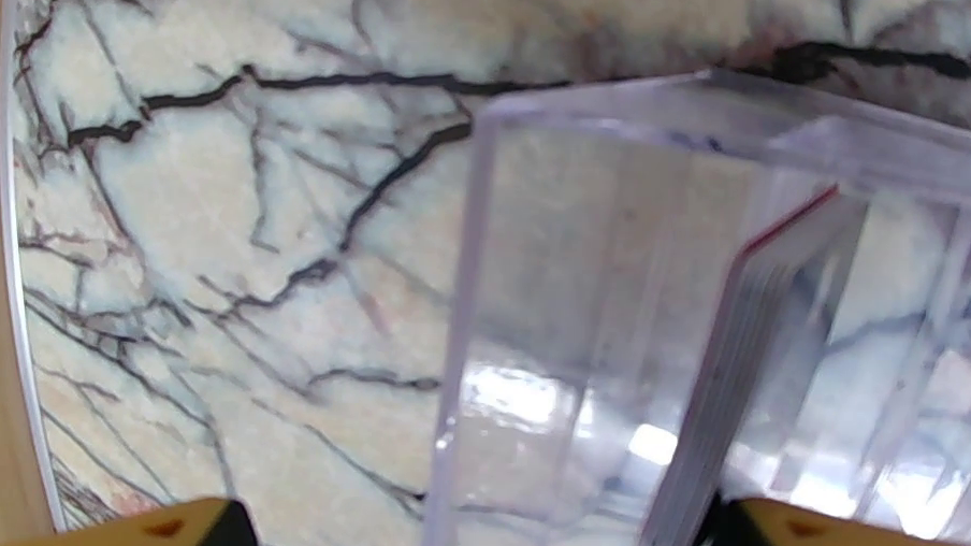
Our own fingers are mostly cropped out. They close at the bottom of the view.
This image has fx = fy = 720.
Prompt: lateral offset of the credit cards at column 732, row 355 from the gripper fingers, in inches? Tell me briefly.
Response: For the credit cards at column 732, row 355: 1.3in right.

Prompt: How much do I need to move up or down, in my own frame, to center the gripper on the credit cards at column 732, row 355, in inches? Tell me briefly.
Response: Offset is 1.2in up.

